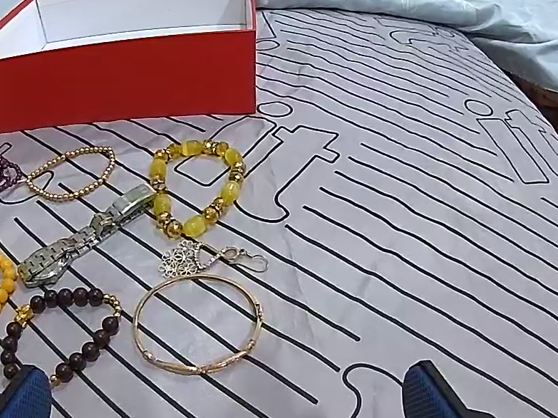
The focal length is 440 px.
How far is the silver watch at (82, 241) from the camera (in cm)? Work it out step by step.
True size ~ 8.8 cm
Edge pixels: (23, 281), (153, 195)
Apparent size = sqrt((153 - 23)**2 + (281 - 195)**2) = 156 px
Depth = focal length * true size / apparent size = 440 * 8.8 / 156 = 24.8 cm
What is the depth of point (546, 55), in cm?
42.3
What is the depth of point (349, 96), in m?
0.324
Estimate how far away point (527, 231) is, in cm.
23.2
